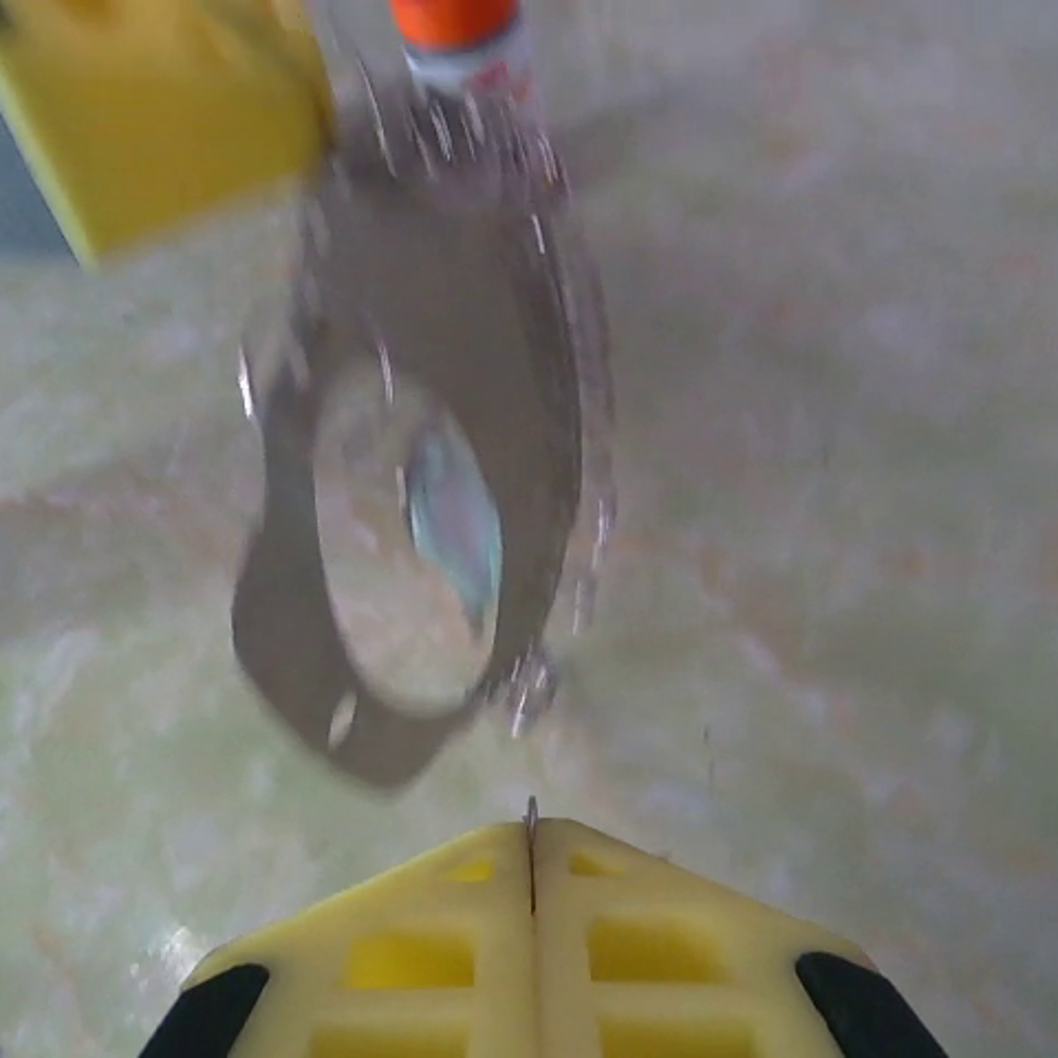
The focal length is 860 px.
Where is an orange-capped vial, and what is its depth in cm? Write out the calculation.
Pixel: (468, 45)
Edges: (406, 55), (530, 55)
Size in pixels = 530 - 406 = 124 px
True size ≈ 5.1 cm
Depth = focal length * true size / size in pixels = 860 * 5.1 / 124 = 35.4 cm
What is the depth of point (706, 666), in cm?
27.7
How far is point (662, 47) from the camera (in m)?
0.463
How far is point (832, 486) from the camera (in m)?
0.302
